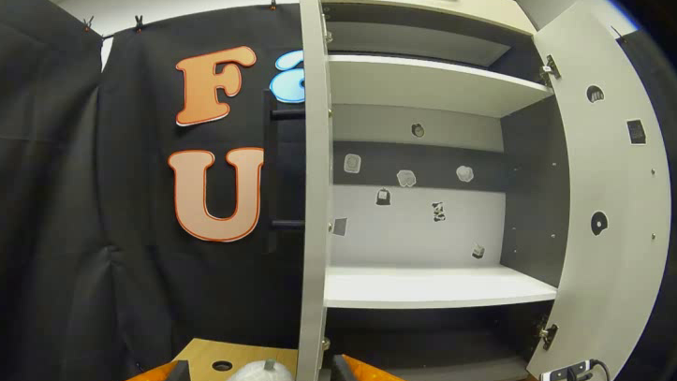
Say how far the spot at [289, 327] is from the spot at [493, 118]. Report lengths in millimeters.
I'd say 1056mm.
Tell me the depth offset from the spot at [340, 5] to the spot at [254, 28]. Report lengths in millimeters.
444mm more distance.
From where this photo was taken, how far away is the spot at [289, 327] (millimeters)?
Roughly 928mm.
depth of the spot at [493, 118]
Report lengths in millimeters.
Depth: 868mm.
